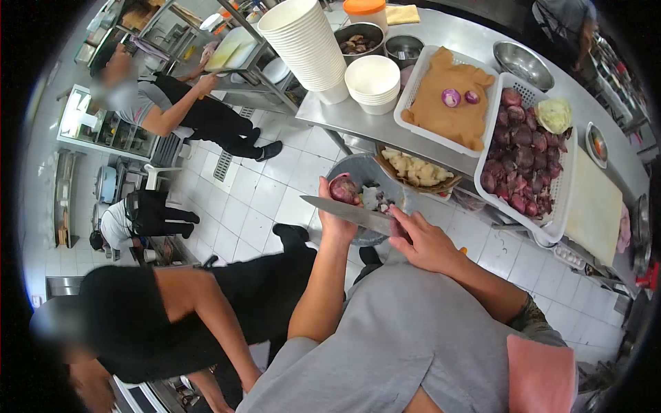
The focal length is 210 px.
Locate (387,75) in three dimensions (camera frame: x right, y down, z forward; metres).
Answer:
(0.113, -0.348, 0.467)

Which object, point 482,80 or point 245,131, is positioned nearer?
point 482,80

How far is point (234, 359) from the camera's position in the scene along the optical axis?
358 mm

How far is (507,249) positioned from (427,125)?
136.9cm

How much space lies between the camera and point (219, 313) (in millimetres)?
366

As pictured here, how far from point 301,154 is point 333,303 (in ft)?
4.848

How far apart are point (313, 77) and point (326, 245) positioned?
0.407m

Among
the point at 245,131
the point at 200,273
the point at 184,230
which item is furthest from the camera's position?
the point at 184,230

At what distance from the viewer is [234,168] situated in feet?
6.254

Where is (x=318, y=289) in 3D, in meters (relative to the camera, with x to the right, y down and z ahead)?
(-0.049, 0.151, 0.379)

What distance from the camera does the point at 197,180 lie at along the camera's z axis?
207.9cm

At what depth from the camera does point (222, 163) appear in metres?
1.976

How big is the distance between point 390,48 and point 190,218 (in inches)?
102.65

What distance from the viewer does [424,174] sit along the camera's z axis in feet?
2.484

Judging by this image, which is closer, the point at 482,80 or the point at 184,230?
the point at 482,80

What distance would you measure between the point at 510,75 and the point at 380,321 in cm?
70.3

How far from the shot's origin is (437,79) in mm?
504

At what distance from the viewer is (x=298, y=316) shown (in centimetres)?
36.9

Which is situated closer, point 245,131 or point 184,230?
point 245,131

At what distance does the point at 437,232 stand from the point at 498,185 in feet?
0.756

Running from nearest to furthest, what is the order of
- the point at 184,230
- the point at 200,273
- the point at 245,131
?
the point at 200,273 < the point at 245,131 < the point at 184,230

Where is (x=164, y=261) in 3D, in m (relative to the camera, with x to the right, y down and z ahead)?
(-1.951, 0.572, 1.629)

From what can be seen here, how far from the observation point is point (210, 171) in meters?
1.995
